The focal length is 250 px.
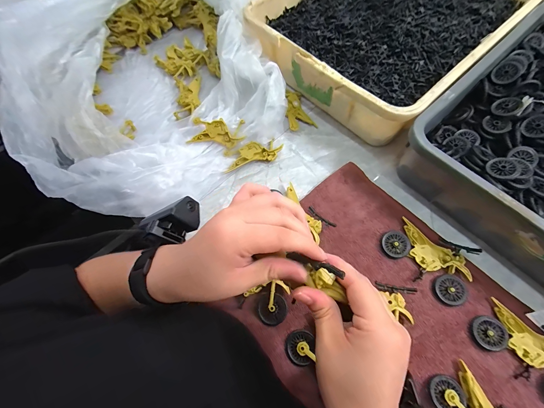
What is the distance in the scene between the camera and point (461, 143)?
1.280ft

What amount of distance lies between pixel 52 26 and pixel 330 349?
0.578 m

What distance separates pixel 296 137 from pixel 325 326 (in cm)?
33.3

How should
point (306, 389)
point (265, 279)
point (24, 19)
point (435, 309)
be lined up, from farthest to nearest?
point (24, 19)
point (435, 309)
point (306, 389)
point (265, 279)

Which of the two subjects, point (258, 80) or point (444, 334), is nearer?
point (444, 334)

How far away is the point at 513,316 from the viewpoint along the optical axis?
0.994 ft

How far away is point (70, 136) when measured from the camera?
38.5cm

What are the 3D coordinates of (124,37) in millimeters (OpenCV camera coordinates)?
(-320, -362, 538)

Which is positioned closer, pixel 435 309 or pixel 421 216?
pixel 435 309

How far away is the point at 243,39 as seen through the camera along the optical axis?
42.5 cm

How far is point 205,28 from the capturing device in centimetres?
53.6

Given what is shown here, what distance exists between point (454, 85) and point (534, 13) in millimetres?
230

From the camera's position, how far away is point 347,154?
0.420 meters

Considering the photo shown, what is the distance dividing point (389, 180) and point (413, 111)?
109mm

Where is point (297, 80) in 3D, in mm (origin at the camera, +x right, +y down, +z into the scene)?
(47, -228, 455)

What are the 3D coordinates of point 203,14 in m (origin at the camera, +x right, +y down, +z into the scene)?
(-0.145, -0.402, 0.524)

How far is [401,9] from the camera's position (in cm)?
46.3

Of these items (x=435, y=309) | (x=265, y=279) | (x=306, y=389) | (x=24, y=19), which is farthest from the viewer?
(x=24, y=19)

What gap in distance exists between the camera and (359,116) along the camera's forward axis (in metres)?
0.393

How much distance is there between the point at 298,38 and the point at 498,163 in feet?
1.264

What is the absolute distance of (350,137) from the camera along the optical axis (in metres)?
0.436

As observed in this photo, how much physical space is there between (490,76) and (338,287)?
18.65 inches

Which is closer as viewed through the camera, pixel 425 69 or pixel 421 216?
pixel 421 216
